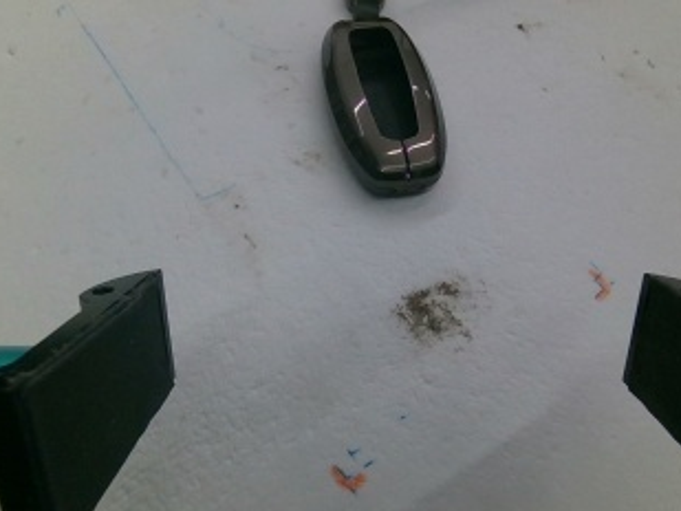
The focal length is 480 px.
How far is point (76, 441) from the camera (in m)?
0.063
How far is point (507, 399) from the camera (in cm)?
13.5
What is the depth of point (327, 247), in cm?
16.1
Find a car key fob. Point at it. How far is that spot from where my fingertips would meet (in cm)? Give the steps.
Where the fingertips would meet: pixel (391, 296), depth ≈ 11.4 cm
Car key fob: pixel (384, 104), depth ≈ 17.4 cm
Ahead = object depth - fingertip depth = 17.4 - 11.4 = 6.0 cm
Right of the fingertips ≈ 0.3 cm
Down from the fingertips ≈ -6.6 cm
Total distance = sqrt(ahead^2 + right^2 + down^2) = sqrt(6.0^2 + 0.3^2 + (-6.6)^2) = 8.9 cm
